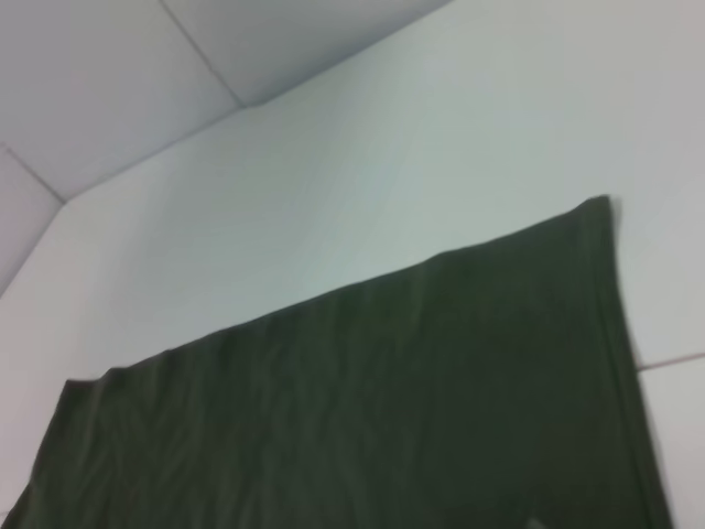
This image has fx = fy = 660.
camera-nearest of the cloth at (364, 419) and point (470, 239) ... cloth at (364, 419)
direct distance point (584, 186)–the cloth at (364, 419) (millimeters) ... 216
point (510, 138) camera depth (millimeters) ... 546
point (77, 111) distance from viewpoint (millimeters) ... 1004
point (249, 370) camera range (millimeters) ... 519
lens-to-point (174, 312) distance (millimeters) ... 658
point (584, 186) vs point (144, 309) nearer camera ... point (584, 186)
